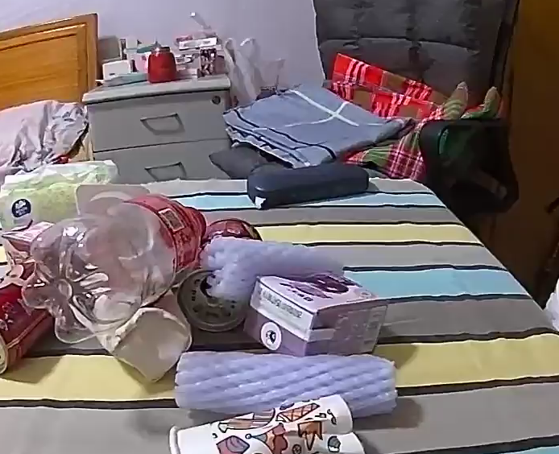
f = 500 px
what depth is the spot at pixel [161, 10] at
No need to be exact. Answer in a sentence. Looking through the camera, the spot at pixel [161, 10] is about 1571 mm away.
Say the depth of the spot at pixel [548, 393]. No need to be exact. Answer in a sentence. From the lens, the spot at pixel [548, 393] is about 255 mm away.
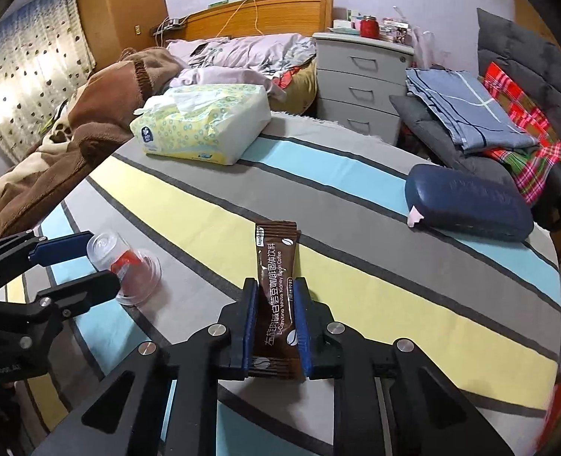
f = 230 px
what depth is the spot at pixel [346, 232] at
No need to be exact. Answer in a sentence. Looking through the camera, the spot at pixel [346, 232] is about 147 mm away.
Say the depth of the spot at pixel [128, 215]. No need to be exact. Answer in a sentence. From the lens, the spot at pixel [128, 215] is about 172 mm away.
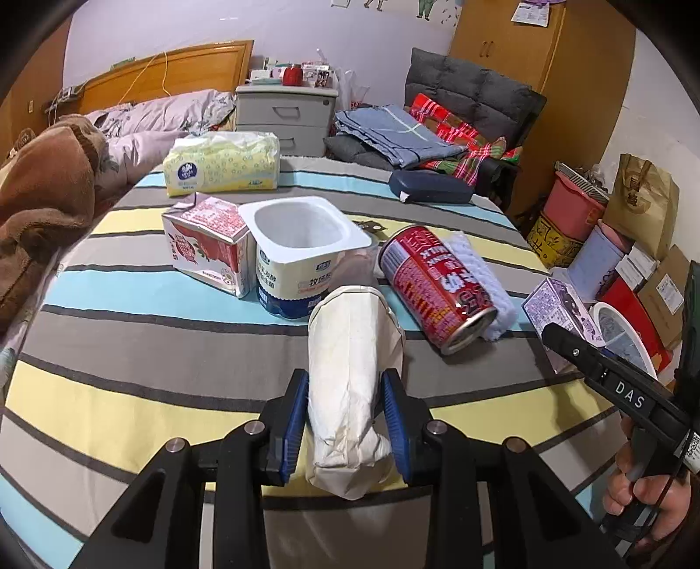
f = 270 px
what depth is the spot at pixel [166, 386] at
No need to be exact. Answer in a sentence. Looking through the camera, the spot at pixel [166, 386] is about 121 mm away.
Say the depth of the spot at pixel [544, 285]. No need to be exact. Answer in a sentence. From the lens, the spot at pixel [544, 285] is about 170 mm away.
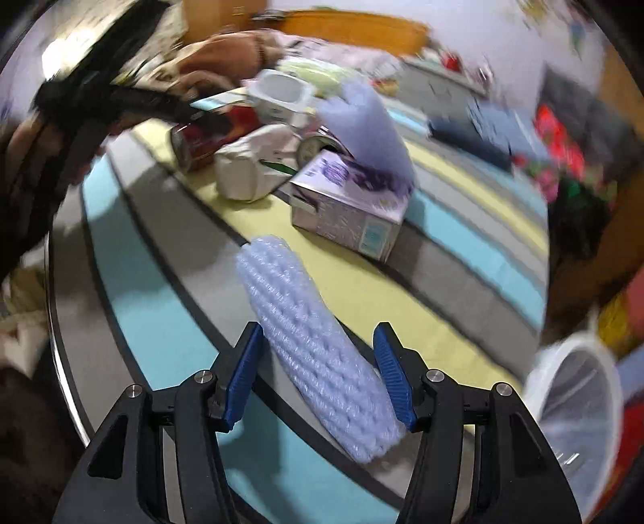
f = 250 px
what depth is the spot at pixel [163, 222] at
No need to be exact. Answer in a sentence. Looking through the camera, the spot at pixel [163, 222] is about 149 mm away.
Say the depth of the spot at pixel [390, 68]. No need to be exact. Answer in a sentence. From the lens, the spot at pixel [390, 68] is about 834 mm away.
